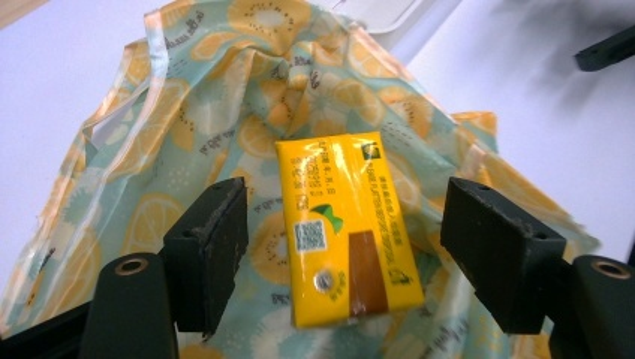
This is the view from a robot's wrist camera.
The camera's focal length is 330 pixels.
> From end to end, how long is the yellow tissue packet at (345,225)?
69 mm
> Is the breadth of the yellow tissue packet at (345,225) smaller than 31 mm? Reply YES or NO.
NO
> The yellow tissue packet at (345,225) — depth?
123 mm
